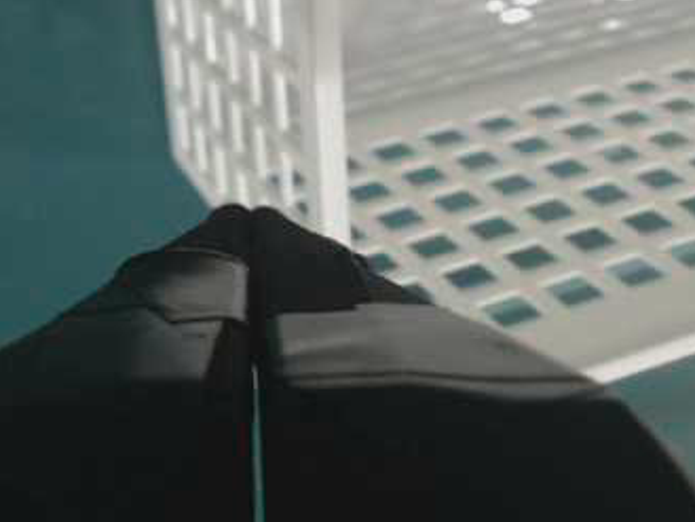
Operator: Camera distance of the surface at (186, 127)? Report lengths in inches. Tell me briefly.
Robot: From the lens, the surface at (186, 127) is about 12.5 inches away.
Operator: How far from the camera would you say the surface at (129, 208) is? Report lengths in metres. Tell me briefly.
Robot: The distance from the camera to the surface at (129, 208) is 0.337 metres.
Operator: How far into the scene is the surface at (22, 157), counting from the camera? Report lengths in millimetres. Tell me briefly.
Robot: From where the picture was taken, the surface at (22, 157) is about 318 millimetres away.
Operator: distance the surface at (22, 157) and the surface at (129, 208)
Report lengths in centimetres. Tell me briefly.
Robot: Measured point to point, the surface at (22, 157) and the surface at (129, 208) are 3.2 centimetres apart.
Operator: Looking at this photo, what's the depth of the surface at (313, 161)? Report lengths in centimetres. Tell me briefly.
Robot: The estimated depth of the surface at (313, 161) from the camera is 22.6 centimetres.
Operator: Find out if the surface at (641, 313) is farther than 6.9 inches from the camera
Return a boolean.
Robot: true
